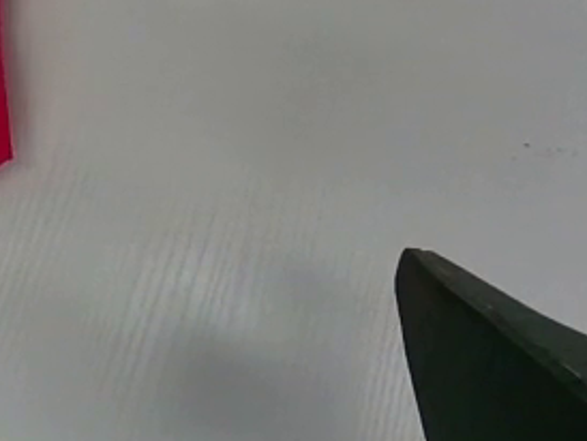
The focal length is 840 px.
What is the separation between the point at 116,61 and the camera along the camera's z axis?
34.8cm

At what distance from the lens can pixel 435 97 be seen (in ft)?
1.15

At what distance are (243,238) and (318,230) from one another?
0.099ft

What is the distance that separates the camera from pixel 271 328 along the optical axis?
336 millimetres

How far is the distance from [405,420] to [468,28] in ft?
0.53

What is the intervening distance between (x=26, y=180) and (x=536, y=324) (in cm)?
27.0

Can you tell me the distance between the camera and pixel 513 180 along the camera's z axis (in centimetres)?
34.7

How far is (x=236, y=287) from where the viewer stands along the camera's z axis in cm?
33.8

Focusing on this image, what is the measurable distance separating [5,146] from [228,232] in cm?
9.6

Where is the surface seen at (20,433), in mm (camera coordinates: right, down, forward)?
(-109, 85, 328)

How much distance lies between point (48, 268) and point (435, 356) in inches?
9.27

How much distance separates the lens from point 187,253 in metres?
0.34

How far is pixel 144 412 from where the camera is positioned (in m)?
0.33

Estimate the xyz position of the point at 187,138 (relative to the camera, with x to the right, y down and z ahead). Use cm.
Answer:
(-4.5, -3.4, 34.5)

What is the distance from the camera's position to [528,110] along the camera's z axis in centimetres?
35.1

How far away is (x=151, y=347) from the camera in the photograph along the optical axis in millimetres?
333

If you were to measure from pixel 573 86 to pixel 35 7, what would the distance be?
8.97 inches

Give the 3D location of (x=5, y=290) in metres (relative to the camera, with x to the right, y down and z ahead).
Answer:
(-0.119, 0.029, 0.334)
